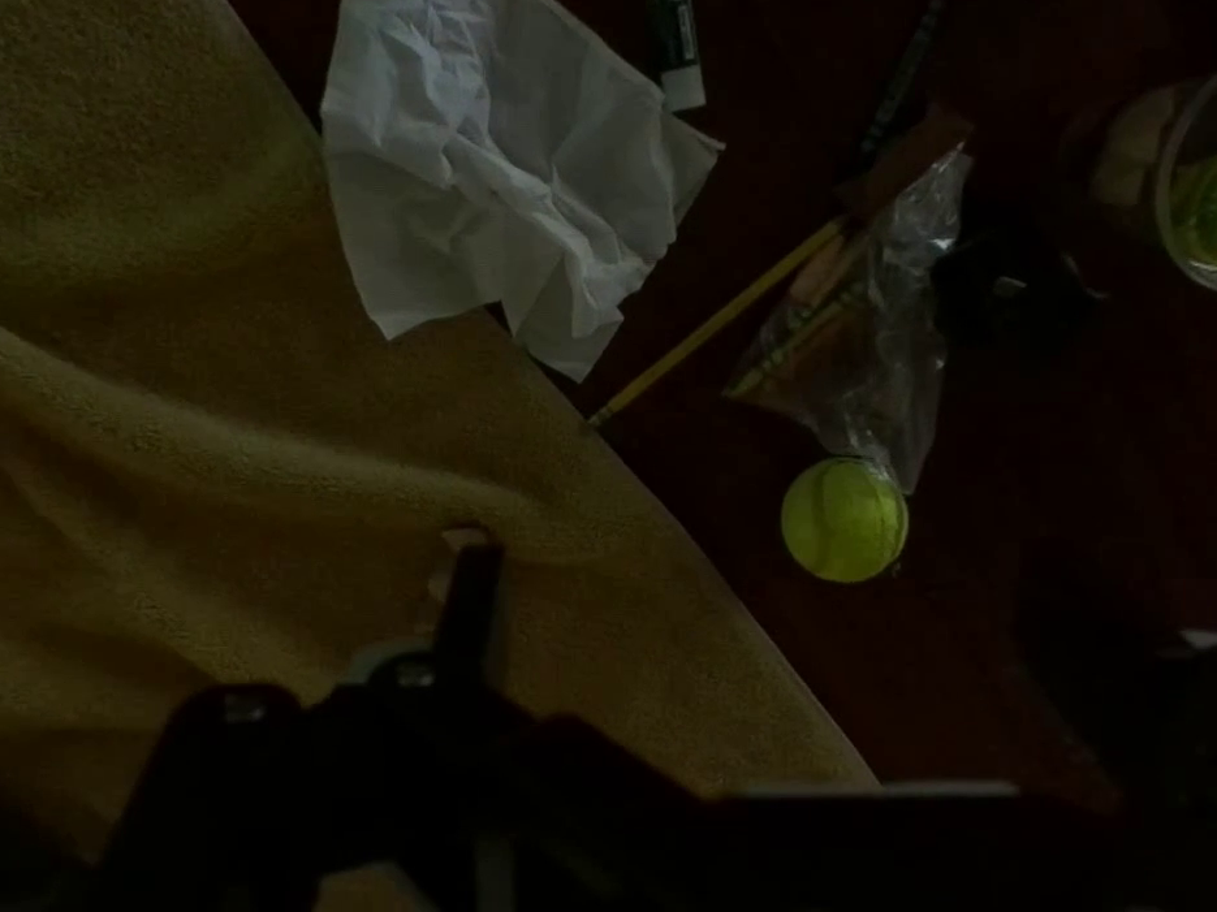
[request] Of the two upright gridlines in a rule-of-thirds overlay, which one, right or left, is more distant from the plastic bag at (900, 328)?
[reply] left
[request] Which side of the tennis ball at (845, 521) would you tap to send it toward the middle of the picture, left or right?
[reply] right
